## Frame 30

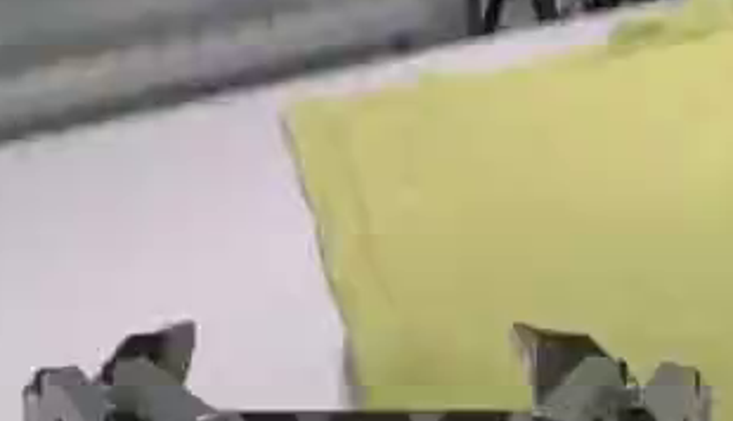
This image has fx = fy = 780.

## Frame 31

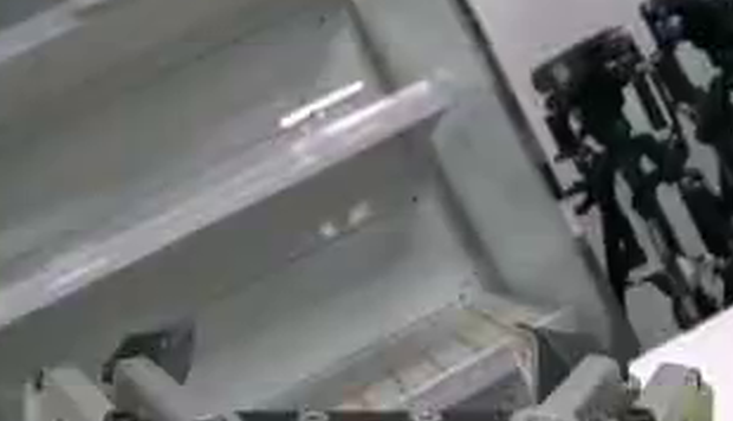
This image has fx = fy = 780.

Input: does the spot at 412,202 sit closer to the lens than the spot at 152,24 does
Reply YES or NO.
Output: NO
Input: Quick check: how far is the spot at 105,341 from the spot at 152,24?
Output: 56.4 cm
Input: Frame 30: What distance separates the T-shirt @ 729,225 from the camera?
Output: 36.7 cm
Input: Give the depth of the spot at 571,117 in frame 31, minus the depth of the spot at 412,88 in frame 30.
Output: 76.2 cm
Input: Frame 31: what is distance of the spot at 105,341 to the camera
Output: 137.5 cm
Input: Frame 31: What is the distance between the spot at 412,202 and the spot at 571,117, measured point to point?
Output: 31.9 cm
